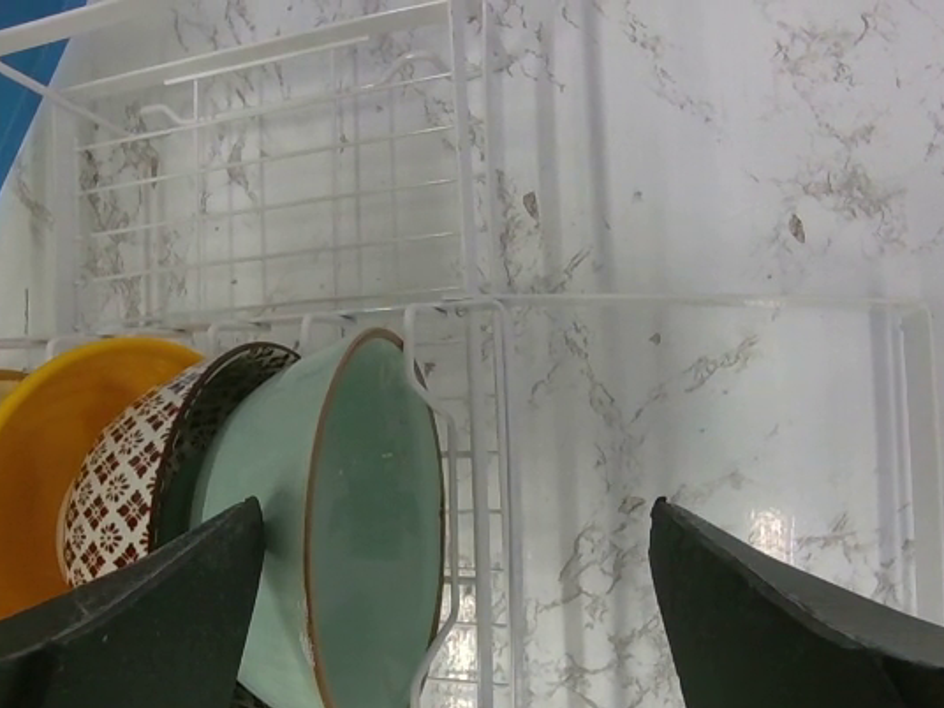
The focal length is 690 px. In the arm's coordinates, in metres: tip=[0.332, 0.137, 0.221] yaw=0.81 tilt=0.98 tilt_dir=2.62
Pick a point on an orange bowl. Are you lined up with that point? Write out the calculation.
Orange bowl: at (18, 458)
Where the gripper would land if lowered straight down: (594, 493)
Error right in the picture ≈ -0.128 m
Error up in the picture ≈ 0.014 m
Picture right, in the arm's axes = (cos(yaw), sin(yaw)) = (cos(0.81), sin(0.81)) = (0.689, 0.724)
Picture up, in the arm's axes = (-sin(yaw), cos(yaw)) = (-0.724, 0.689)
Move = error right × picture right + error up × picture up = -0.128 × (0.689, 0.724) + 0.014 × (-0.724, 0.689) = (-0.098, -0.083) m
New position = tip + move = (0.332, 0.137) + (-0.098, -0.083) = (0.234, 0.054) m
Length of the move = √((-0.098)² + (-0.083)²) = 0.128 m
Lined up (within 0.02 m)? 0.128 ≥ 0.02, so no
